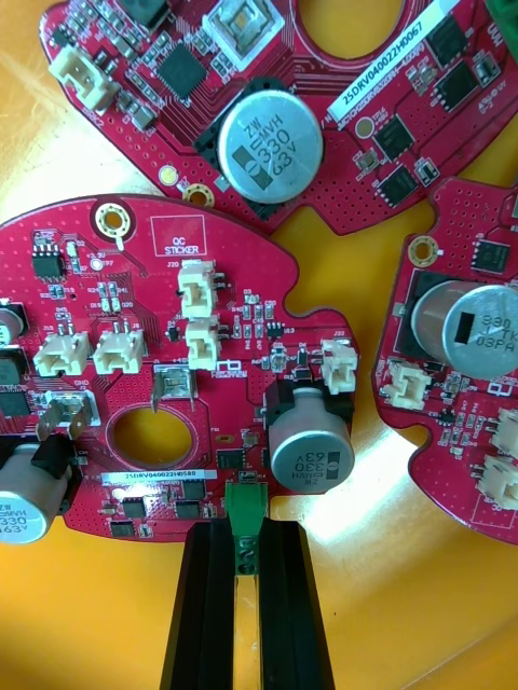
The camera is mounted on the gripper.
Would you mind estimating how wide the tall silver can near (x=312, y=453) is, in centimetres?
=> 1.5 centimetres
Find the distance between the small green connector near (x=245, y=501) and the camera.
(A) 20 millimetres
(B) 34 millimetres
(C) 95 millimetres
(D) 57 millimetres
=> (C) 95 millimetres
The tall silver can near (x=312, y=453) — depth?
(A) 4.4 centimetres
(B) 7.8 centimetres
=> (B) 7.8 centimetres
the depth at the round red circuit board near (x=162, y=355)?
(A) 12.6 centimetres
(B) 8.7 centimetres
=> (B) 8.7 centimetres
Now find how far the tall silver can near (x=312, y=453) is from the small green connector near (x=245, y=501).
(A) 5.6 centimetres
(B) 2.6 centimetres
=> (B) 2.6 centimetres
